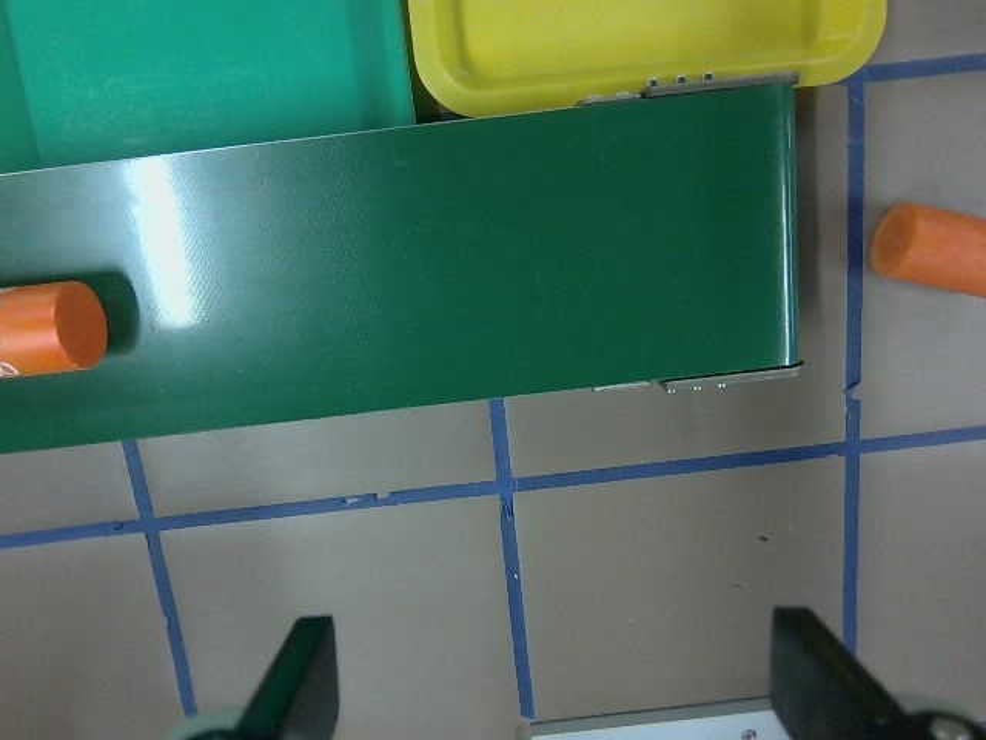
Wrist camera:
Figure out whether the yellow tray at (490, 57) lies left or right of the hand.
Confirmed: left.
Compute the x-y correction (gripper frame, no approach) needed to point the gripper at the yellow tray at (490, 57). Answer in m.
It's 0.016 meters left and 0.212 meters up.
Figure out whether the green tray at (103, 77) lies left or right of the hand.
Confirmed: left.
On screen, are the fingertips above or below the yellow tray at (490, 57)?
The fingertips appear below the yellow tray at (490, 57) in the camera image.
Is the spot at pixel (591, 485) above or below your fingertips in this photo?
The spot at pixel (591, 485) appears above the fingertips in the photo.
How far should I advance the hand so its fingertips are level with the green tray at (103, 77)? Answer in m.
Around 0.286 meters to go.
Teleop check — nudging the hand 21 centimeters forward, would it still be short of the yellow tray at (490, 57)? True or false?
True.
